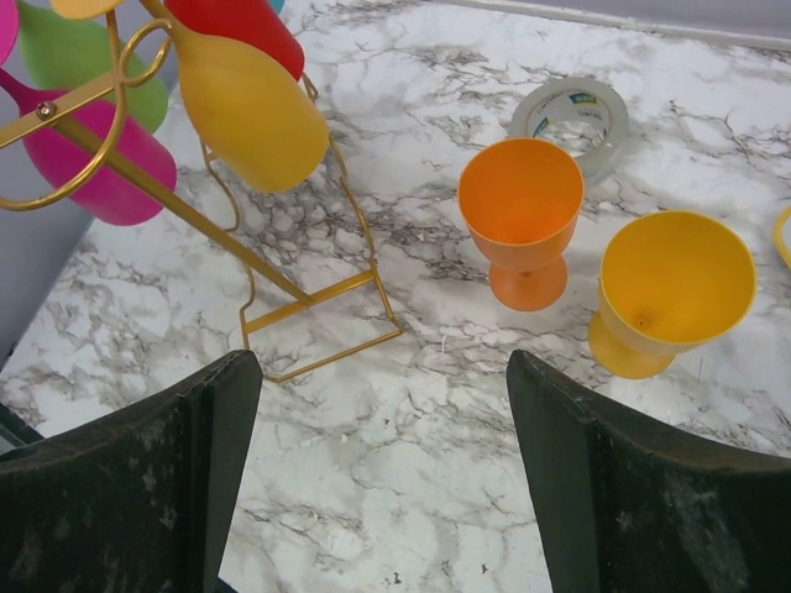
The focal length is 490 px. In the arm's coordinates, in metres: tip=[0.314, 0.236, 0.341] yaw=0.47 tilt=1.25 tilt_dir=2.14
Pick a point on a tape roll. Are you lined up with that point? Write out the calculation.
Tape roll: pixel (570, 99)
Going straight down, the gripper lands at: (492, 443)
Error right in the image ≈ 0.108 m
Error up in the image ≈ 0.328 m
Image right, in the arm's axes = (cos(yaw), sin(yaw)) = (cos(0.47), sin(0.47)) = (0.892, 0.453)
Image up, in the arm's axes = (-sin(yaw), cos(yaw)) = (-0.453, 0.892)
Move = error right × image right + error up × image up = 0.108 × (0.892, 0.453) + 0.328 × (-0.453, 0.892) = (-0.052, 0.342) m
New position = tip + move = (0.314, 0.236) + (-0.052, 0.342) = (0.262, 0.578) m
Length of the move = √((-0.052)² + 0.342²) = 0.346 m
Lined up (within 0.02 m)? 0.346 ≥ 0.02, so no
